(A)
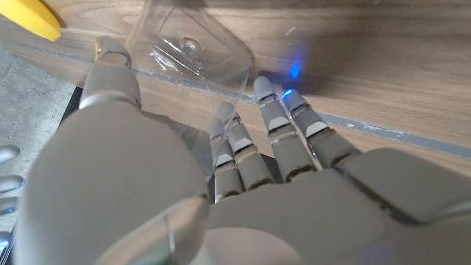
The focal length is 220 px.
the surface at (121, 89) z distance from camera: 83 millimeters.
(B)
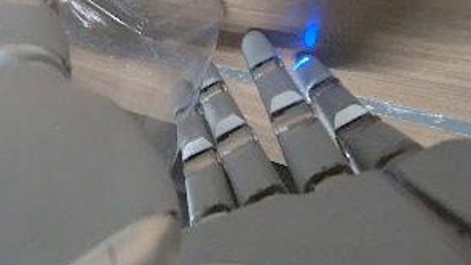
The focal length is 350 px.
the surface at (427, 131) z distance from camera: 222 millimeters.
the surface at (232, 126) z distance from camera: 134 millimeters.
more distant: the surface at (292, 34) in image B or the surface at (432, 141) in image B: The surface at (432, 141) in image B.
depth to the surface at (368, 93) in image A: 153 millimeters.
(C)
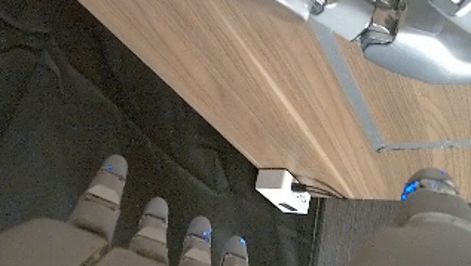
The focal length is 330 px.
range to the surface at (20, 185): 328 millimeters.
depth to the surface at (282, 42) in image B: 172 millimeters.
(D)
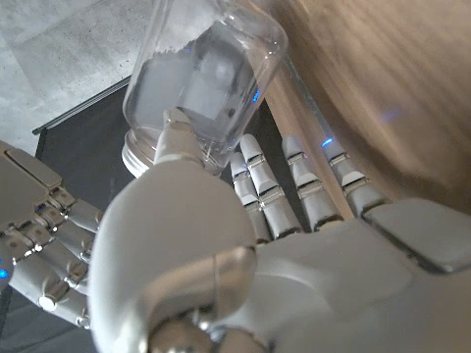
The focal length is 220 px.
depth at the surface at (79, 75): 912 millimeters.
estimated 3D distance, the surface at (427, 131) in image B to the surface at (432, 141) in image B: 13 millimeters.
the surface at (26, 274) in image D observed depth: 187 millimeters.
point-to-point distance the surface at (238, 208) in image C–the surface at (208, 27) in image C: 317 millimeters.
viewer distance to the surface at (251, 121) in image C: 559 millimeters.
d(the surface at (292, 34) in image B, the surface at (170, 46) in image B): 57 millimeters.
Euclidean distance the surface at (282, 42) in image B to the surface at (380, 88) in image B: 56 millimeters.
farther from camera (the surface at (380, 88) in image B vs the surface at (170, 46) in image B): The surface at (380, 88) in image B.
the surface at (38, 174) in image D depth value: 212 millimeters.
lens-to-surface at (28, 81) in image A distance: 621 millimeters.
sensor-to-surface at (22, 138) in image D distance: 1065 millimeters.
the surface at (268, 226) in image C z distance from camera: 683 millimeters.
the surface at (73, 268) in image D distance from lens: 198 millimeters.
